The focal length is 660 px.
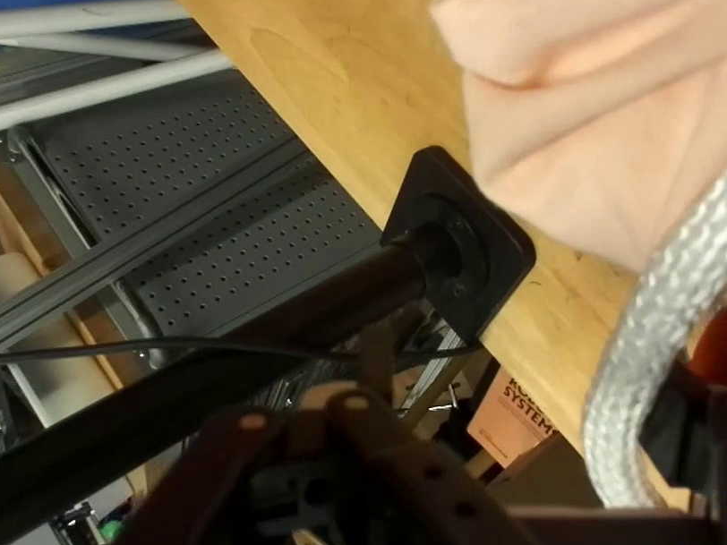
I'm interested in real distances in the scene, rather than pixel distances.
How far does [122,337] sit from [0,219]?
1.192 ft

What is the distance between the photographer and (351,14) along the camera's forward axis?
314 millimetres

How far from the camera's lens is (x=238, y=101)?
1.198 meters

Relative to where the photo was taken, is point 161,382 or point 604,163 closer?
point 604,163

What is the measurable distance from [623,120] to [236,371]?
6.92 inches

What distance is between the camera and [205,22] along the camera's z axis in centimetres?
43.0

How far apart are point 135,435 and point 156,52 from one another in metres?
1.053

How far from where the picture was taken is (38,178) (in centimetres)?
100.3

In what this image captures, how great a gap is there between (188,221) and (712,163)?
861 mm

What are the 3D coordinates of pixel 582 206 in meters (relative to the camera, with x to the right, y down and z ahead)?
(0.046, -0.014, 0.137)

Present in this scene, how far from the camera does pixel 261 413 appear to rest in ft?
0.384

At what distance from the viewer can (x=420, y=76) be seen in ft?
0.969

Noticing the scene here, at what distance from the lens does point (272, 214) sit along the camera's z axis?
1.080 m

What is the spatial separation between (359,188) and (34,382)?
0.702 meters

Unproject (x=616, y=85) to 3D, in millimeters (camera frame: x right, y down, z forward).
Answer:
(46, -34, 118)

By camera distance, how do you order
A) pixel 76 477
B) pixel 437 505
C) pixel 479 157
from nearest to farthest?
1. pixel 437 505
2. pixel 479 157
3. pixel 76 477

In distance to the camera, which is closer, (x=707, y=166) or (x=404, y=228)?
(x=707, y=166)

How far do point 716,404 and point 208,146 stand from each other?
3.502 feet

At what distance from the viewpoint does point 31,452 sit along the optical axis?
220 millimetres

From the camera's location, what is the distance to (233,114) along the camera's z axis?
1.178 metres

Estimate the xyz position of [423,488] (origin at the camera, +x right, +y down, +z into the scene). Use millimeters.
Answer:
(8, 30, 91)

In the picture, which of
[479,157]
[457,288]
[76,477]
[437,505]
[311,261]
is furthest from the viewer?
[311,261]

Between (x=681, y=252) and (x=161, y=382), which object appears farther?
(x=161, y=382)
